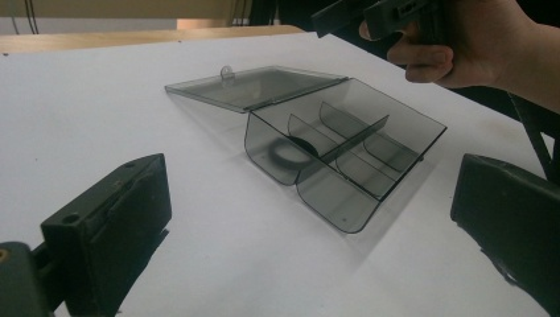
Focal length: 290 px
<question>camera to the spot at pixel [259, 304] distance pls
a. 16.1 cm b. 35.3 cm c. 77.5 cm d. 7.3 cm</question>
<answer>a</answer>
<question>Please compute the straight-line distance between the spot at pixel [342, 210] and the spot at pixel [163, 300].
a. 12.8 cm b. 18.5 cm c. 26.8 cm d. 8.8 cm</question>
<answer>a</answer>
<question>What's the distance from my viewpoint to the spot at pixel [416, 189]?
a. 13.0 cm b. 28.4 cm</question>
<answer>b</answer>
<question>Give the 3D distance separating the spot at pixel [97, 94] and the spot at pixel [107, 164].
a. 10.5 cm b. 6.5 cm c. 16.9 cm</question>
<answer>a</answer>
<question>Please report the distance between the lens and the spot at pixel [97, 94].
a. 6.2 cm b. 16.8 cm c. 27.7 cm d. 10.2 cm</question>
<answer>c</answer>
